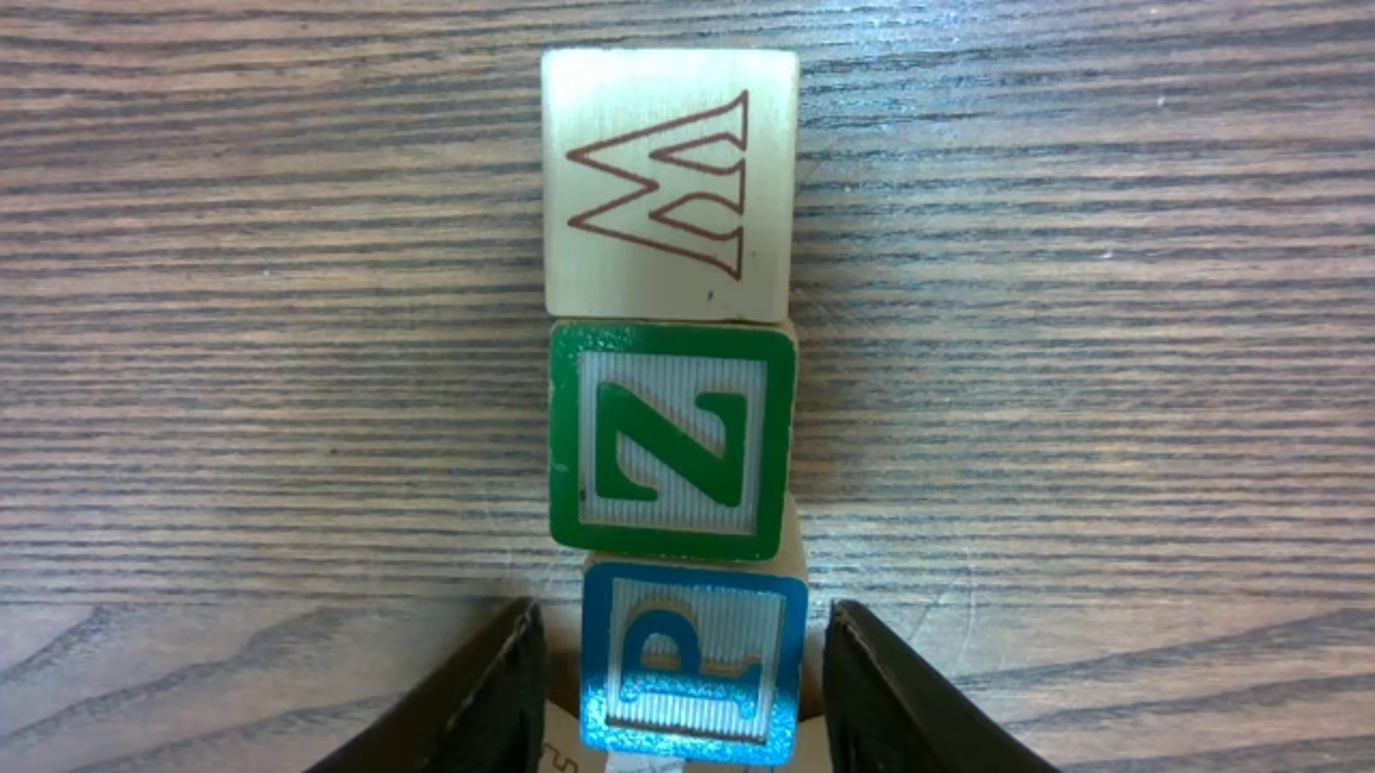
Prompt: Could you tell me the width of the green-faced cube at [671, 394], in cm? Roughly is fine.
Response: I'd put it at 3 cm.

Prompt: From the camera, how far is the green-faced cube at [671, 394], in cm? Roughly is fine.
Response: 9 cm.

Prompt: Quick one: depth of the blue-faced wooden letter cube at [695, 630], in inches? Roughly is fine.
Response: 4 in.

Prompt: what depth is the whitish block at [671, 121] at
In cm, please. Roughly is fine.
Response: That's 8 cm.

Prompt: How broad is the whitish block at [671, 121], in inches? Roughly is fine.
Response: It's about 1 in across.

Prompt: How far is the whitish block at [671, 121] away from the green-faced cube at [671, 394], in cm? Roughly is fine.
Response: It's about 3 cm.

